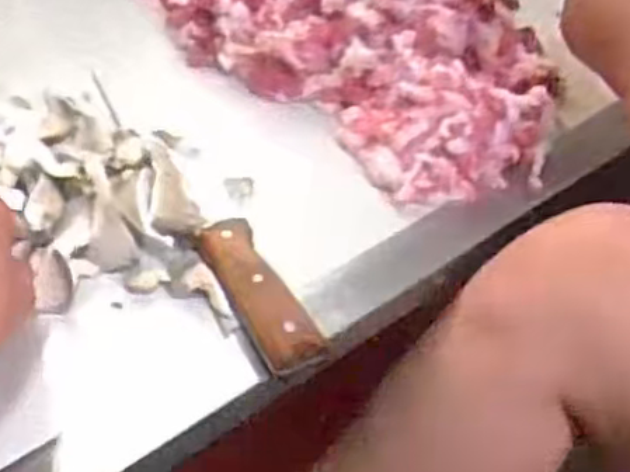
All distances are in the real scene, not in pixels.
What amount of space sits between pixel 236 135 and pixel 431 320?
0.186 metres

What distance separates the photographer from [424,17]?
66.2 centimetres

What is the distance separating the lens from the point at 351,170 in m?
0.605

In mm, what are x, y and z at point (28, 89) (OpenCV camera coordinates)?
(-210, -108, 650)

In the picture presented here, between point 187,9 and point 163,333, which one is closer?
point 163,333

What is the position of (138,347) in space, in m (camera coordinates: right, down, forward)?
(-0.097, 0.061, 0.485)

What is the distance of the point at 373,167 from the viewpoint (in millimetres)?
600

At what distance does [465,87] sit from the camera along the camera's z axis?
62.9 centimetres

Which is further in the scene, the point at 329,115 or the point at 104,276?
the point at 329,115

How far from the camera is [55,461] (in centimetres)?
42.6

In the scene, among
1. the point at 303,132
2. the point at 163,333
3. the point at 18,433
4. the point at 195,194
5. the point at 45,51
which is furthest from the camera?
the point at 45,51

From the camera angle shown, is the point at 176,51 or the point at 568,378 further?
the point at 176,51

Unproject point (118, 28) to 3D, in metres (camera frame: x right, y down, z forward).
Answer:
(-0.163, -0.170, 0.746)

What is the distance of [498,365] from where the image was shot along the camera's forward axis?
1.729 feet

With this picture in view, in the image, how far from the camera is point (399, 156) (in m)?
0.592

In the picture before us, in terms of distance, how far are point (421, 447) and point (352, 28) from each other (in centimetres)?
29.1

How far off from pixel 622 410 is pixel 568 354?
0.131ft

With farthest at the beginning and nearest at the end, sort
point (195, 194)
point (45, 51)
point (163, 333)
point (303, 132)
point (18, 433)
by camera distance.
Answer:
1. point (45, 51)
2. point (303, 132)
3. point (195, 194)
4. point (163, 333)
5. point (18, 433)

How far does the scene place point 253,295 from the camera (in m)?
0.488

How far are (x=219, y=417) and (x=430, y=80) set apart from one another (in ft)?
0.951

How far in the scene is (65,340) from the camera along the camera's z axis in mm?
480

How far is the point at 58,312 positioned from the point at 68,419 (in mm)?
70

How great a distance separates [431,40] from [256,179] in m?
0.168
